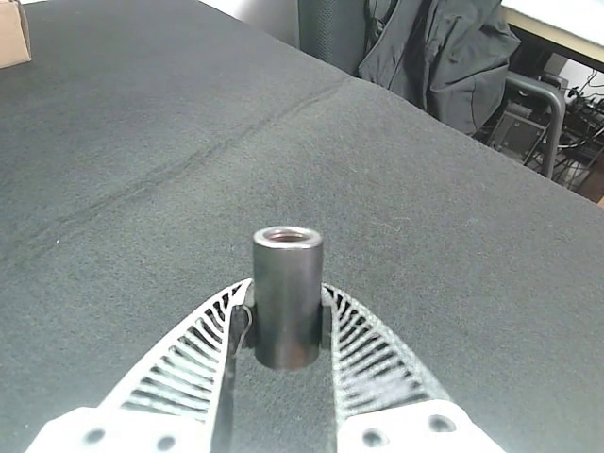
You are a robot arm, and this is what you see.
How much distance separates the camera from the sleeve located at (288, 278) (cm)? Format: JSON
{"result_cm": 11.5}

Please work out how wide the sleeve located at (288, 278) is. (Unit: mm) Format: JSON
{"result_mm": 19}

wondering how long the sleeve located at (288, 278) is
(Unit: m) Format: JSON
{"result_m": 0.041}

